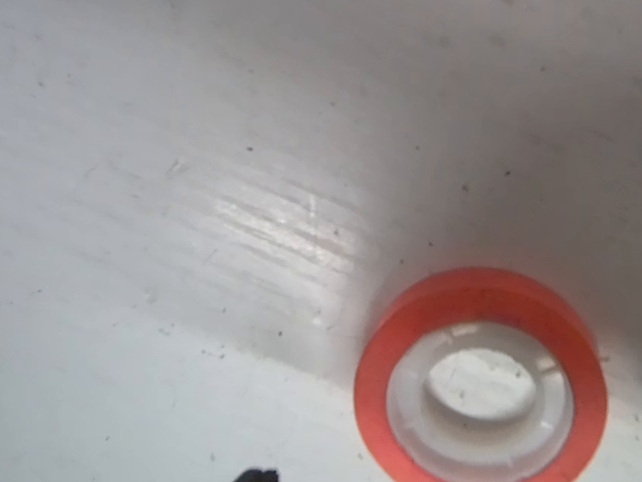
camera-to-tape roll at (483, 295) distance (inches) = 3.8
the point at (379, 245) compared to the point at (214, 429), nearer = point at (379, 245)
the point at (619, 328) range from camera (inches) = 3.7
